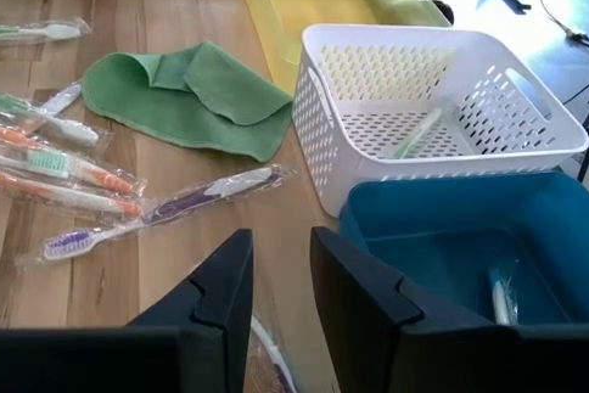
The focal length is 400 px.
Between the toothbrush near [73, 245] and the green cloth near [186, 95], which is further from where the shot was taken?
The green cloth
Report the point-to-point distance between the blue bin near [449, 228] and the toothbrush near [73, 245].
27.8 centimetres
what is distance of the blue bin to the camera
31.1 centimetres
